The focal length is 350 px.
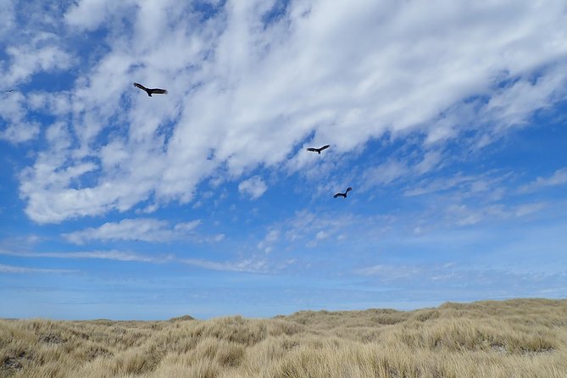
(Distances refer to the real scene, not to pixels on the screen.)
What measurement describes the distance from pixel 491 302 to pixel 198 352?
3654 centimetres

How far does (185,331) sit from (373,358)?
9794mm

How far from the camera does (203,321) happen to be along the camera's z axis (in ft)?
51.9

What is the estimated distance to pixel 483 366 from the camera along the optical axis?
17.7ft

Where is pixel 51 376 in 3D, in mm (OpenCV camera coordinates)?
(-5680, 4592, 8633)

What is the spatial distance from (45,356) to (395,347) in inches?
395

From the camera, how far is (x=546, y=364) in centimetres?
541

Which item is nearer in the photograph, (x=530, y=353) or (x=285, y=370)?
(x=285, y=370)

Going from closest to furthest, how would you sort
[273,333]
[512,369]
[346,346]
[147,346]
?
[512,369] < [346,346] < [147,346] < [273,333]

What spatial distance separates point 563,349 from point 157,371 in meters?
8.75

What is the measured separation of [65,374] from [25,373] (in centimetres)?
89

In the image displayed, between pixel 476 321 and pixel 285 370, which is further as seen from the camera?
pixel 476 321

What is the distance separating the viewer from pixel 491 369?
501cm

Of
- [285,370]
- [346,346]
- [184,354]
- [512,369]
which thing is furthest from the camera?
[184,354]

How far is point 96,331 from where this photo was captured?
16.8 m

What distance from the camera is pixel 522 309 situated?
28.8 m

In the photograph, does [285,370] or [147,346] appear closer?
[285,370]

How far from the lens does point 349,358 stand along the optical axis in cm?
646

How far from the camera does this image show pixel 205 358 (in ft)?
27.9

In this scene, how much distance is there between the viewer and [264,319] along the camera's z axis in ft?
57.5

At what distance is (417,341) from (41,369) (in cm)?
1044

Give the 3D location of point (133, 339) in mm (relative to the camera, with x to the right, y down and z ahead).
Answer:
(-7379, 7399, 17359)

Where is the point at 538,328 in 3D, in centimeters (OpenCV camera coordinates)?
(900, 492, 1245)
